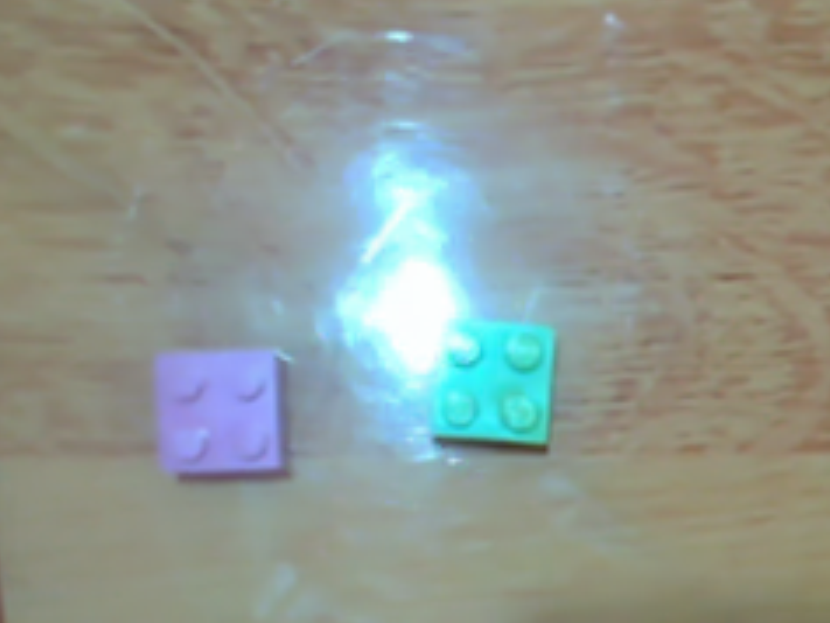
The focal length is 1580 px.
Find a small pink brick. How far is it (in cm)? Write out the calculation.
Location: (218, 390)
Endpoints: (155, 413), (281, 413)
Size in the image = 281 - 155 = 126 px
True size: about 1.7 cm
Distance = focal length * true size / size in the image = 1580 * 1.7 / 126 = 21.3 cm
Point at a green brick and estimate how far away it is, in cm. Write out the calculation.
Location: (499, 362)
Endpoints: (488, 443), (498, 324)
Size in the image = sqrt((498 - 488)^2 + (443 - 324)^2) = 119 px
True size: about 1.6 cm
Distance = focal length * true size / size in the image = 1580 * 1.6 / 119 = 21.2 cm
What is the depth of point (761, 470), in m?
0.224
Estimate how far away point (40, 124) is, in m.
0.219
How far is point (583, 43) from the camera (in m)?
0.222
